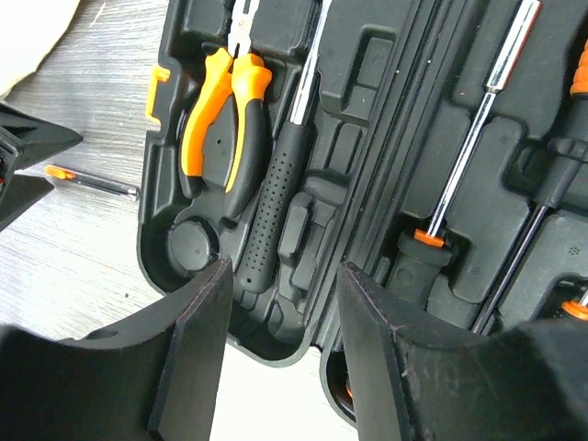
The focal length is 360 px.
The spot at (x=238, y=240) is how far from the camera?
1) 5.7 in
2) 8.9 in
2

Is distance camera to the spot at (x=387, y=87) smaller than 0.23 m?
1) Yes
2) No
1

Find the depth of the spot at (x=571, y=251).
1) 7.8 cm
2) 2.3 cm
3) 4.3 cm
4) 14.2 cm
4

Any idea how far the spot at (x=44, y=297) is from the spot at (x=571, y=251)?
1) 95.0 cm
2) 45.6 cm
2

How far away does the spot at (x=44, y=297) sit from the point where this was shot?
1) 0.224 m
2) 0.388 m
2

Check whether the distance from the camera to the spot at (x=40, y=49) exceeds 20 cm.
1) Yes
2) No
1

